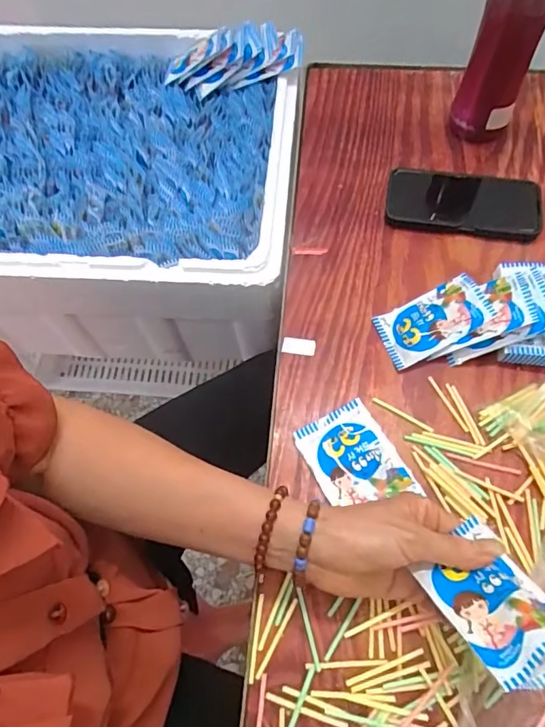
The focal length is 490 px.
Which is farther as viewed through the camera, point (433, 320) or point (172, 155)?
point (172, 155)

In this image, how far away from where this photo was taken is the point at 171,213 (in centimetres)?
60.2

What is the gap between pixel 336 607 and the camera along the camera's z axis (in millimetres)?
385

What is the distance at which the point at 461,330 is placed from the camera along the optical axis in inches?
17.98

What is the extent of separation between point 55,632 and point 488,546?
0.898 ft

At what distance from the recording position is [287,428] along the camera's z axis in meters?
0.457

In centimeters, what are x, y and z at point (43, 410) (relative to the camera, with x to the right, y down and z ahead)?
(-15.2, 3.1, 32.8)

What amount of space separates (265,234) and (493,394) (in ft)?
0.948

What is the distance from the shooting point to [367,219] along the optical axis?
0.557 meters

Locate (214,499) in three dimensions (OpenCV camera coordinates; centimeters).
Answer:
(-4.1, 9.6, 34.4)

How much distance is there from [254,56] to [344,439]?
51.6 centimetres

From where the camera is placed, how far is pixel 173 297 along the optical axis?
555mm

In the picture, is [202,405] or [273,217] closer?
[273,217]

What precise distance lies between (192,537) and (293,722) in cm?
15.5

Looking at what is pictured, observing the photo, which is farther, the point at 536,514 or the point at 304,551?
the point at 536,514

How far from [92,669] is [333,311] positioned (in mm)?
362

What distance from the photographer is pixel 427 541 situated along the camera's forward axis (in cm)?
32.1

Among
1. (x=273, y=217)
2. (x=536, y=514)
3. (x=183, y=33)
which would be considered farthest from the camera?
(x=183, y=33)

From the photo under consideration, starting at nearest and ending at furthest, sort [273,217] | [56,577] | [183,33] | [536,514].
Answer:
1. [56,577]
2. [536,514]
3. [273,217]
4. [183,33]

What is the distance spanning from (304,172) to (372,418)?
0.322 meters

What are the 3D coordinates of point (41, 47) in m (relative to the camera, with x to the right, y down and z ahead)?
(-0.335, -0.459, 0.716)

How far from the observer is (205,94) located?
0.674 metres

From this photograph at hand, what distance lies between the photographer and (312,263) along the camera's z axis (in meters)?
0.537
